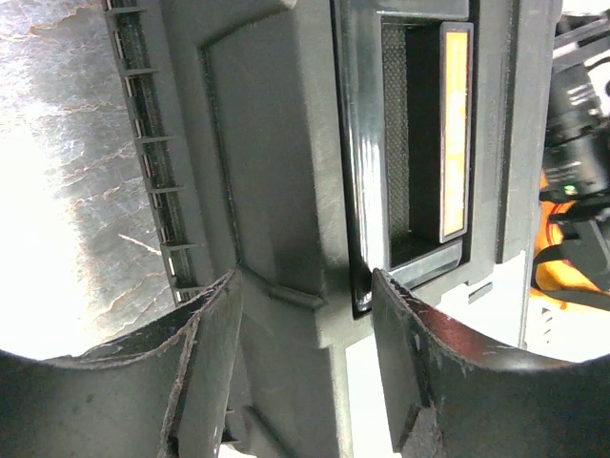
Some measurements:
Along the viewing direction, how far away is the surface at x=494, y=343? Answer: 7.9 cm
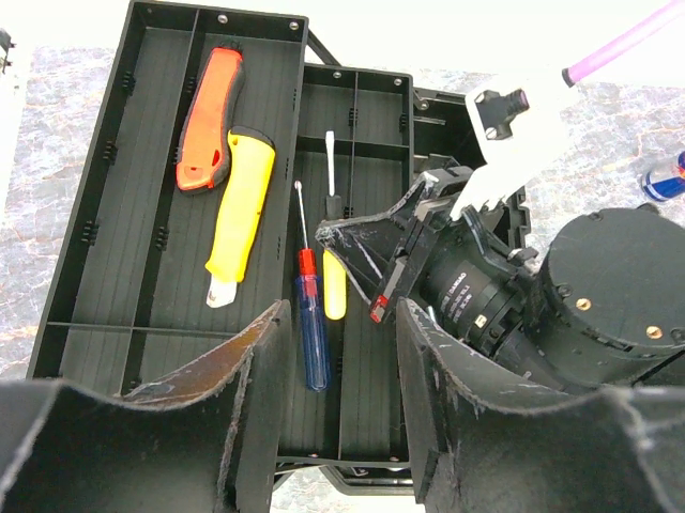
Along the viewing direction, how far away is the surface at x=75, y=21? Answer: 55.3 cm
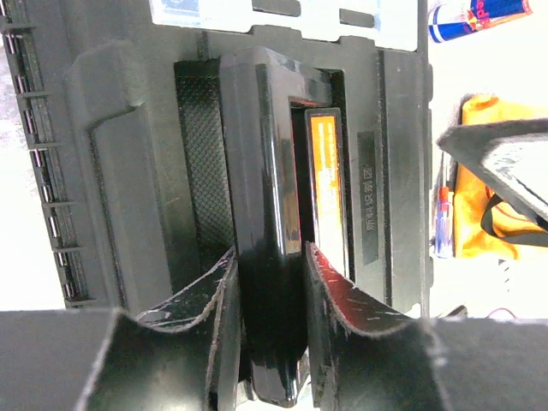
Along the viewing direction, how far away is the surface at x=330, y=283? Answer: 9.7 cm
